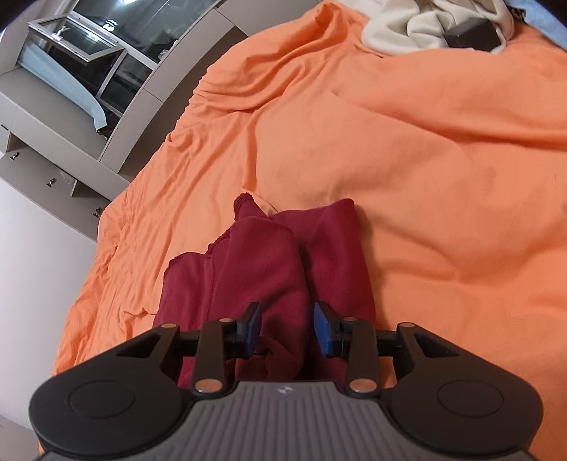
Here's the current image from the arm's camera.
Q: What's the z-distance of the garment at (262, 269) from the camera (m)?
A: 0.176 m.
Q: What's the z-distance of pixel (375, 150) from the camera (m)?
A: 0.194 m.
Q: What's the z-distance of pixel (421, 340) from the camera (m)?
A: 0.080 m.
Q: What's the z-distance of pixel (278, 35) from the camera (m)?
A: 0.487 m.
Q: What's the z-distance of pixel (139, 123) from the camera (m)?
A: 1.434 m.
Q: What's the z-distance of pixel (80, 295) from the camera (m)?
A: 0.903 m.
